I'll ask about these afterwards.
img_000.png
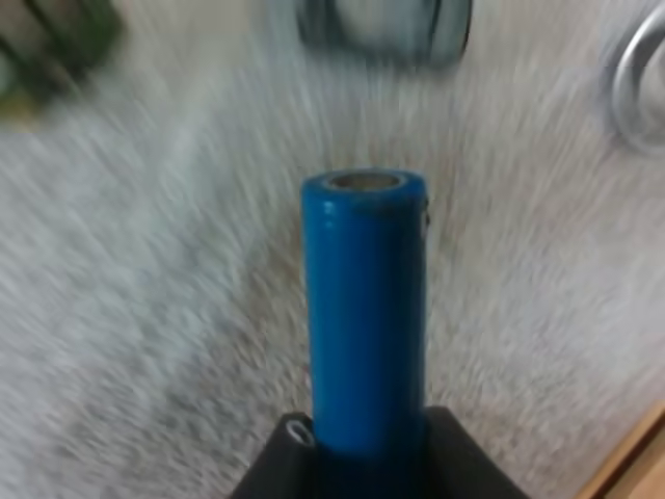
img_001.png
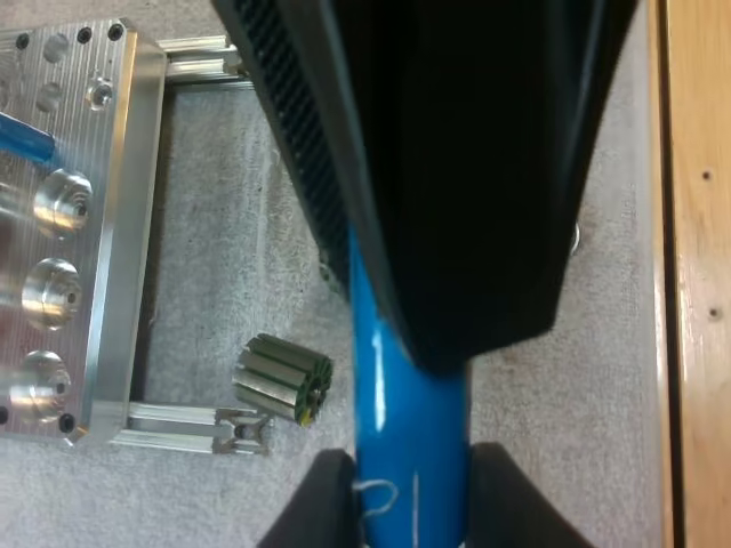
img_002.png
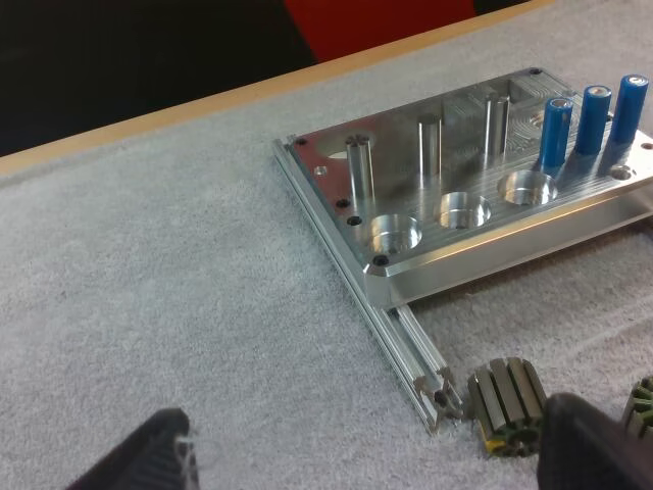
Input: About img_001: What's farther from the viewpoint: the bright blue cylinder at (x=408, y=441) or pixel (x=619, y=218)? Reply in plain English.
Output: Pixel (x=619, y=218), it's more distant.
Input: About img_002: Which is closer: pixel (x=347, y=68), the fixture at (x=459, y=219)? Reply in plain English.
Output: The nearer one is the fixture at (x=459, y=219).
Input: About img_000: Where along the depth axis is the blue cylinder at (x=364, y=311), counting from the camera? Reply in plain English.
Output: That's 7.6 cm.
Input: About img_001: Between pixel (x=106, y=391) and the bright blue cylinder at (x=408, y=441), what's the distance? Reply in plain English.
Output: They're about 34.7 cm apart.
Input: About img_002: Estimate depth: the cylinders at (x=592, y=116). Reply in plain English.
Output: 43.7 cm.
